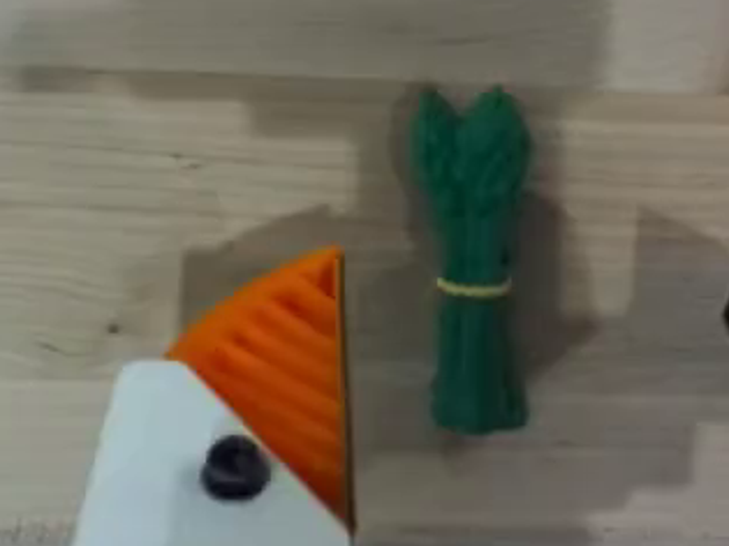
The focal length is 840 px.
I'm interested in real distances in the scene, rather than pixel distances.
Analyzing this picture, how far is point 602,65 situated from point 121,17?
0.112m

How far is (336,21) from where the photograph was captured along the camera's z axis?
0.640 feet

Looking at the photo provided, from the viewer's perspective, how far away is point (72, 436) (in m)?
0.215

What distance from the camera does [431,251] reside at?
211 mm

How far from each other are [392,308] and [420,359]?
1.6cm

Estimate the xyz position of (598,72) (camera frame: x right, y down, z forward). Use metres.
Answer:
(0.055, -0.047, 0.203)

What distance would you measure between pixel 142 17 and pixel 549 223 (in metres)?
0.108

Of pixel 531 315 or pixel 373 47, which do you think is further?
pixel 531 315

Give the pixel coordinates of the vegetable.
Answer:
(468, 257)

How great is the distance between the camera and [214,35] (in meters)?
0.193

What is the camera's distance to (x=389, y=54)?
0.198 metres

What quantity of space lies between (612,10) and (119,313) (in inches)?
5.46

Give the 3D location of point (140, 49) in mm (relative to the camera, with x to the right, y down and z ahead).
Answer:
(-51, -51, 193)

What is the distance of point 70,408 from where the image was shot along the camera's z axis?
8.40 inches

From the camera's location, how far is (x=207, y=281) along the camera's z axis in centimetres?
20.7

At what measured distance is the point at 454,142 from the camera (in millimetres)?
196
